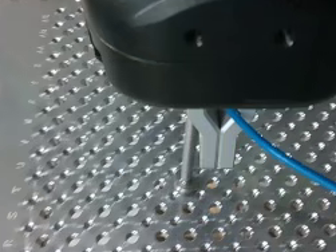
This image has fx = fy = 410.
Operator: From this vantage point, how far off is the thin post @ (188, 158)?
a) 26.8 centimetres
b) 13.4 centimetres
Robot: a
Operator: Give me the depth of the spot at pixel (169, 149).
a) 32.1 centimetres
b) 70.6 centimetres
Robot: a
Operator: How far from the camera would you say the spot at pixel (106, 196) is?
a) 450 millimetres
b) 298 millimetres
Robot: b
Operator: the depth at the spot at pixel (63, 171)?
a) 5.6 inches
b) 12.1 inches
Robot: b
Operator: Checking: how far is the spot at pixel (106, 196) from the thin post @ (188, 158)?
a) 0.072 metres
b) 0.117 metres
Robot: a
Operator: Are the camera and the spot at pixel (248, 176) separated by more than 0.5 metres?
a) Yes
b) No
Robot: b
